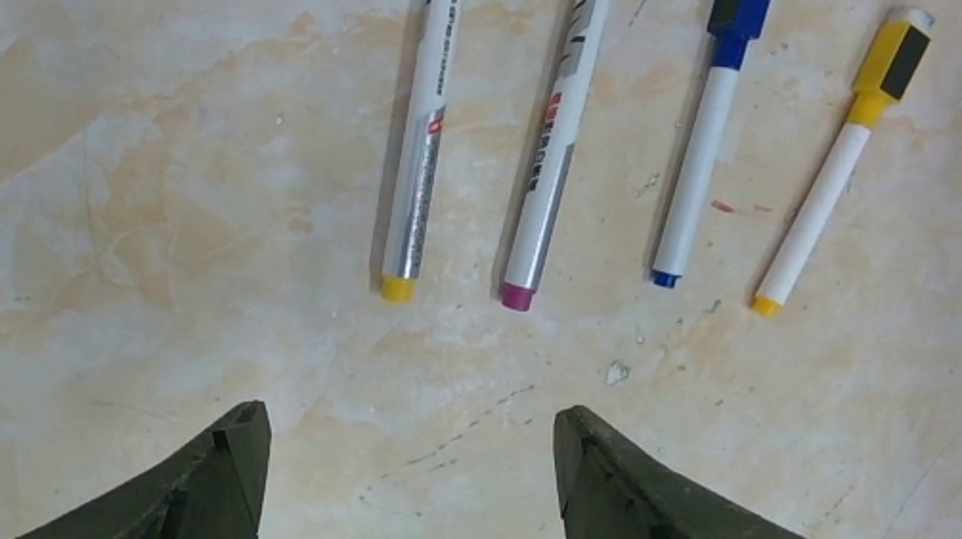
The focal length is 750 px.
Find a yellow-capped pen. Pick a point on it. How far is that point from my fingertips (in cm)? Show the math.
Where the fingertips would meet: at (414, 426), depth ≈ 14.9 cm
Yellow-capped pen: at (894, 56), depth ≈ 24.6 cm
Ahead = object depth - fingertip depth = 24.6 - 14.9 = 9.7 cm
Right of the fingertips ≈ 16.1 cm
Down from the fingertips ≈ -11.1 cm
Total distance = √(ahead² + right² + down²) = √(9.7² + 16.1² + (-11.1)²) = 21.8 cm
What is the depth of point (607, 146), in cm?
23.6
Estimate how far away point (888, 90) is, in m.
0.25
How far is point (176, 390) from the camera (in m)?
0.21
